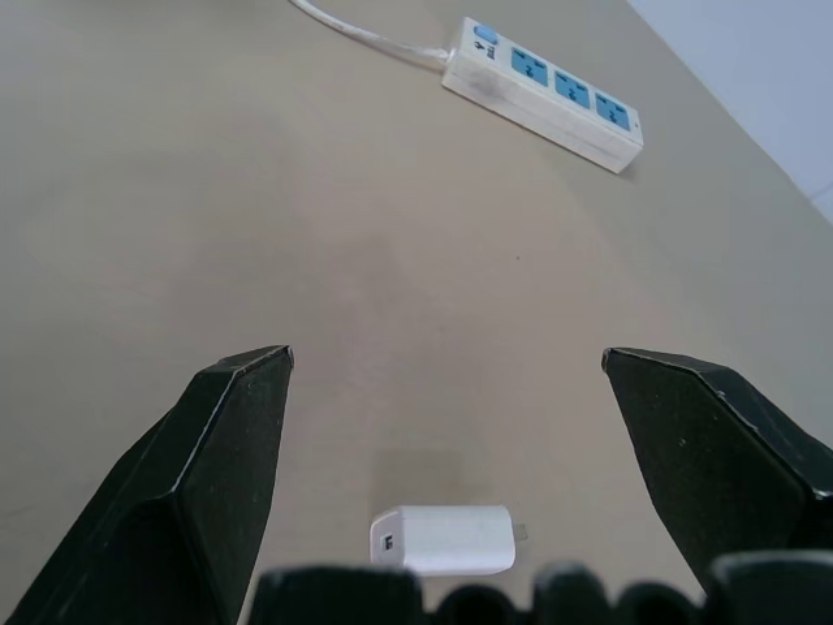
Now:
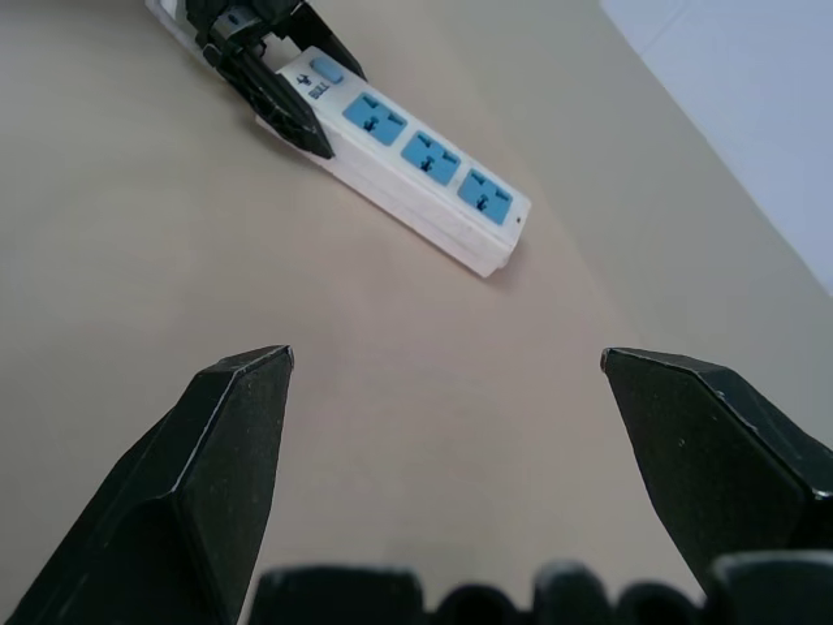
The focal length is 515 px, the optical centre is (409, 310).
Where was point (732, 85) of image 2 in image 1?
out of view
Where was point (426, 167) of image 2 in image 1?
moved
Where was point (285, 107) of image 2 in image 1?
moved
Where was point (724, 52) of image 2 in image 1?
out of view
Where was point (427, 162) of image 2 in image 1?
moved
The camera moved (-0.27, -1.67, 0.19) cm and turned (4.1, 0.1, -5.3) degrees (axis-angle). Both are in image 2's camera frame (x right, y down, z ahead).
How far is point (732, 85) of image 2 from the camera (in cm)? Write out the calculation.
Match in image 1: out of view, so can't triangulate
Depth ≈ 56.4 cm
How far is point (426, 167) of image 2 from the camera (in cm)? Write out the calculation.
Match in image 1: it moved, so can't triangulate
Depth ≈ 31.1 cm
